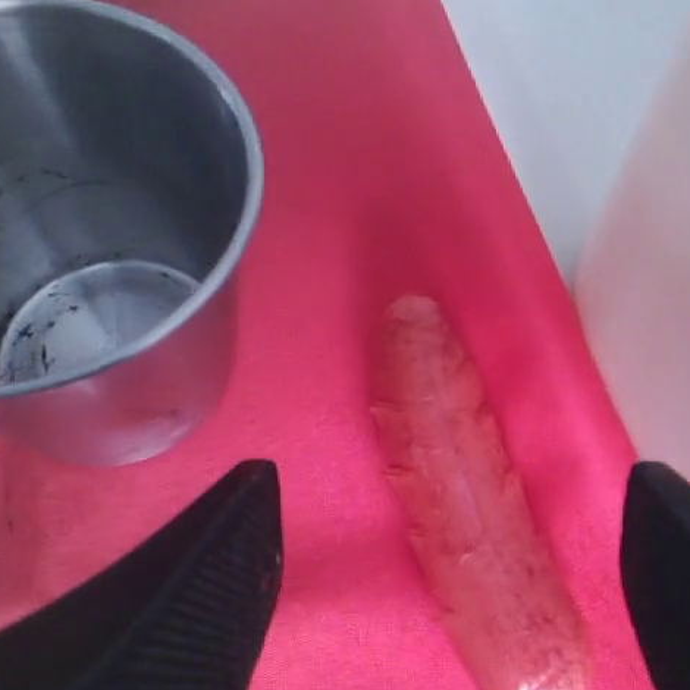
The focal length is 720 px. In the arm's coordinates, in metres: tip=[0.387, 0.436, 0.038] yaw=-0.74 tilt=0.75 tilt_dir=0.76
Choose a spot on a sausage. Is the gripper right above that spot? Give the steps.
Sausage: at (467, 546)
Where the gripper would land: (434, 541)
Gap right in the picture ≈ 0.007 m
Gap up in the picture ≈ 0.000 m
Picture right, in the arm's axes = (cos(yaw), sin(yaw)) = (cos(-0.74), sin(-0.74)) = (0.738, -0.674)
Picture up, in the arm's axes = (-sin(yaw), cos(yaw)) = (0.674, 0.738)
Move = gap right × picture right + gap up × picture up = 0.007 × (0.738, -0.674) + 0.000 × (0.674, 0.738) = (0.005, -0.005) m
New position = tip + move = (0.387, 0.436) + (0.005, -0.005) = (0.392, 0.431) m
Distance to move = √(0.005² + (-0.005)²) = 0.007 m
Lined up (within 0.02 m)? 0.007 < 0.02, so yes
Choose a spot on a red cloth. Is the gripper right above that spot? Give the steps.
Red cloth: at (351, 165)
Where the gripper would land: (434, 541)
Gap right in the picture ≈ -0.026 m
Gap up in the picture ≈ 0.107 m
Picture right, in the arm's axes = (cos(yaw), sin(yaw)) = (cos(-0.74), sin(-0.74)) = (0.738, -0.674)
Picture up, in the arm's axes = (-sin(yaw), cos(yaw)) = (0.674, 0.738)
Move = gap right × picture right + gap up × picture up = -0.026 × (0.738, -0.674) + 0.107 × (0.674, 0.738) = (0.053, 0.096) m
New position = tip + move = (0.387, 0.436) + (0.053, 0.096) = (0.440, 0.532) m
Distance to move = √(0.053² + 0.096²) = 0.110 m
Lined up (within 0.02 m)? 0.110 ≥ 0.02, so no
